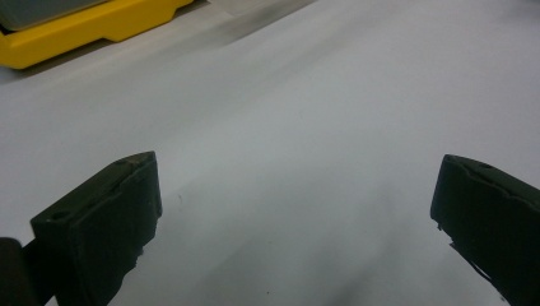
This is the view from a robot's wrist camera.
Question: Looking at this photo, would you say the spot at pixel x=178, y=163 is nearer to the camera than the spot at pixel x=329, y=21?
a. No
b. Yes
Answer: b

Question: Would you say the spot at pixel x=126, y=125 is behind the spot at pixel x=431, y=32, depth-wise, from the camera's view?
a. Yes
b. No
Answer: b

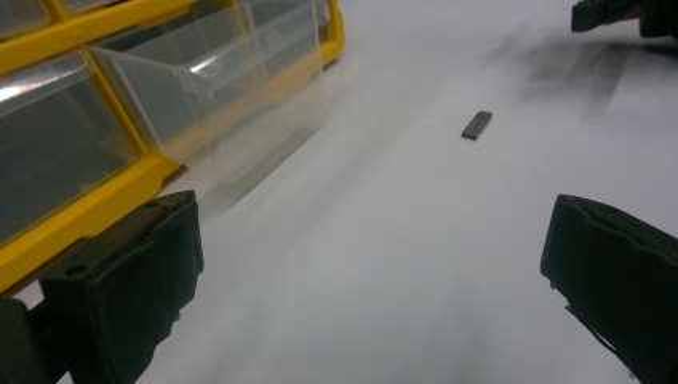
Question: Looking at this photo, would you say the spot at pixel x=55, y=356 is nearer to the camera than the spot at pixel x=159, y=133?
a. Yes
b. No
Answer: a

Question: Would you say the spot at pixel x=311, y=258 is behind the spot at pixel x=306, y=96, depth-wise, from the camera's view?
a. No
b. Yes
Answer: a

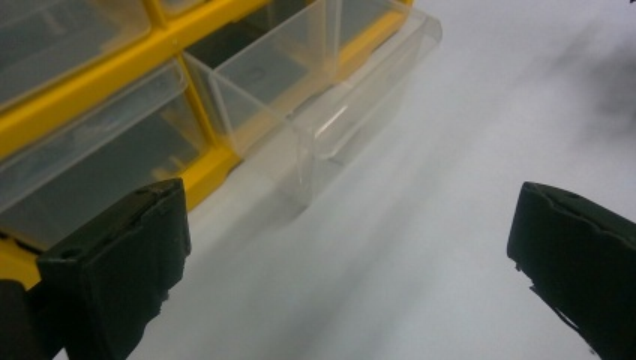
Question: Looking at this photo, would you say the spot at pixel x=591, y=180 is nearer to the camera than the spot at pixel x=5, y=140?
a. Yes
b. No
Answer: b

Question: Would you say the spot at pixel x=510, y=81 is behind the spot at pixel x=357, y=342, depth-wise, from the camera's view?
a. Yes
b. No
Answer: a

